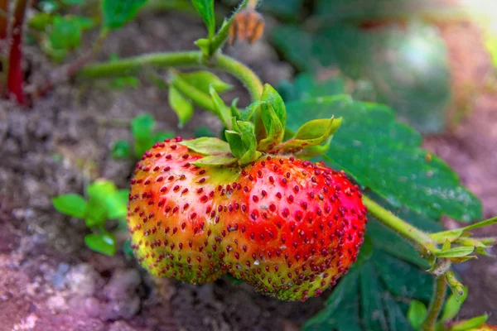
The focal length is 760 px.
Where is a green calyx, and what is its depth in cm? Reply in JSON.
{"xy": [259, 131], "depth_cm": 14.0}
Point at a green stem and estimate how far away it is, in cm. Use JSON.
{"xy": [175, 63], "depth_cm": 17.3}
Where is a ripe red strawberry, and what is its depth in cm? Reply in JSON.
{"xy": [245, 221], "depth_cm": 13.0}
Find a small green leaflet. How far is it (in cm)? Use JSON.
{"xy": [388, 157], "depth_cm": 15.9}
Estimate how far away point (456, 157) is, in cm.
22.6
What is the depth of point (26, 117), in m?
0.18
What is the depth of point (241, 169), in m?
0.14
